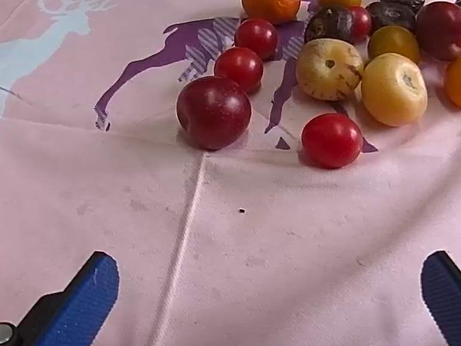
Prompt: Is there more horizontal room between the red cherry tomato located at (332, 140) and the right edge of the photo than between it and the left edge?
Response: No

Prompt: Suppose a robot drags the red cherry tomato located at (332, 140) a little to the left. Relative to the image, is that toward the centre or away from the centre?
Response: Toward the centre

